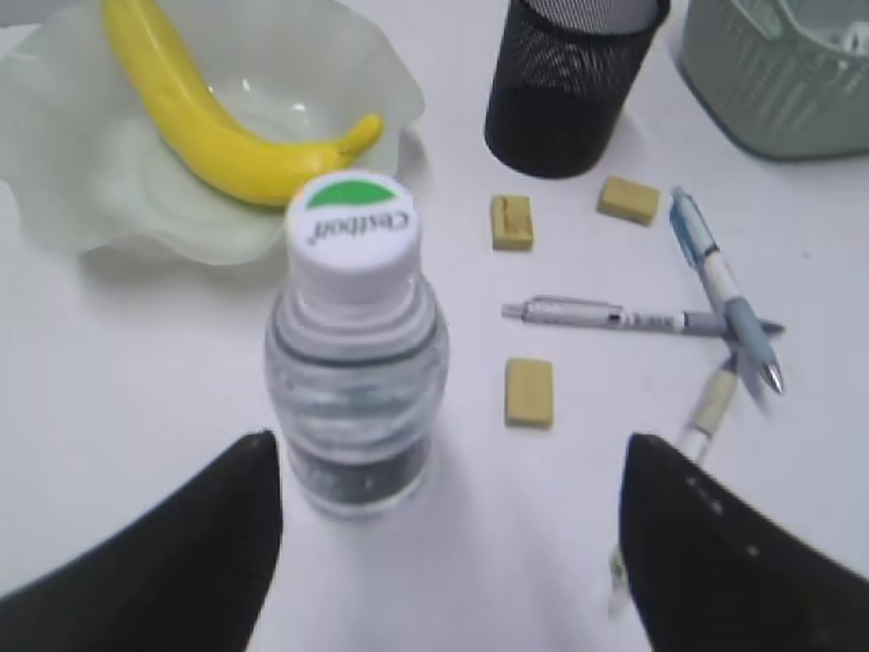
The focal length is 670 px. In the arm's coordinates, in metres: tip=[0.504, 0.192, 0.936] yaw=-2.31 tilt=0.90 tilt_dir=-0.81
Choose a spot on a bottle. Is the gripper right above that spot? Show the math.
Bottle: at (357, 342)
Where the gripper would land: (399, 604)
Offset right in the image ≈ -0.019 m
Offset up in the image ≈ 0.042 m
Image right, in the arm's axes = (cos(yaw), sin(yaw)) = (cos(-2.31), sin(-2.31)) = (-0.674, -0.739)
Image up, in the arm's axes = (-sin(yaw), cos(yaw)) = (0.739, -0.674)
Move = offset right * image right + offset up * image up = -0.019 * (-0.674, -0.739) + 0.042 * (0.739, -0.674) = (0.044, -0.014) m
Target = tip + move = (0.504, 0.192) + (0.044, -0.014) = (0.548, 0.178) m
Distance to move = sqrt(0.044^2 + (-0.014)^2) = 0.046 m
Lined up (within 0.02 m)? 0.046 >= 0.02, so no
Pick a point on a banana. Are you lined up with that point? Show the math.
Banana: at (258, 170)
Where the gripper would land: (399, 604)
Offset right in the image ≈ -0.080 m
Offset up in the image ≈ 0.193 m
Image right, in the arm's axes = (cos(yaw), sin(yaw)) = (cos(-2.31), sin(-2.31)) = (-0.674, -0.739)
Image up, in the arm's axes = (-sin(yaw), cos(yaw)) = (0.739, -0.674)
Move = offset right * image right + offset up * image up = -0.080 * (-0.674, -0.739) + 0.193 * (0.739, -0.674) = (0.197, -0.071) m
Target = tip + move = (0.504, 0.192) + (0.197, -0.071) = (0.701, 0.121) m
Distance to move = sqrt(0.197^2 + (-0.071)^2) = 0.209 m
Lined up (within 0.02 m)? 0.209 >= 0.02, so no
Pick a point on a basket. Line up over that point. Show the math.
Basket: at (767, 64)
Where the gripper would land: (399, 604)
Offset right in the image ≈ 0.189 m
Offset up in the image ≈ 0.272 m
Image right, in the arm's axes = (cos(yaw), sin(yaw)) = (cos(-2.31), sin(-2.31)) = (-0.674, -0.739)
Image up, in the arm's axes = (-sin(yaw), cos(yaw)) = (0.739, -0.674)
Move = offset right * image right + offset up * image up = 0.189 * (-0.674, -0.739) + 0.272 * (0.739, -0.674) = (0.074, -0.323) m
Target = tip + move = (0.504, 0.192) + (0.074, -0.323) = (0.578, -0.131) m
Distance to move = sqrt(0.074^2 + (-0.323)^2) = 0.331 m
Lined up before moving (within 0.02 m)? 0.331 >= 0.02, so no
